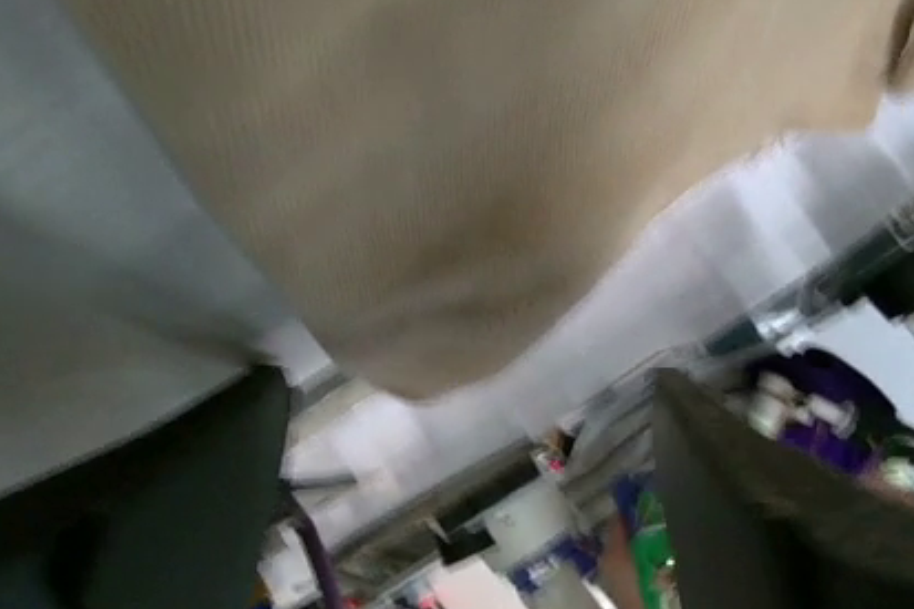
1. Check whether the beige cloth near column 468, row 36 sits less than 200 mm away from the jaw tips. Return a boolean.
true
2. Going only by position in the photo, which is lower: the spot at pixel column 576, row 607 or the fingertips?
the spot at pixel column 576, row 607
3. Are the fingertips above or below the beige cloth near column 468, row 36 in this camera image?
below
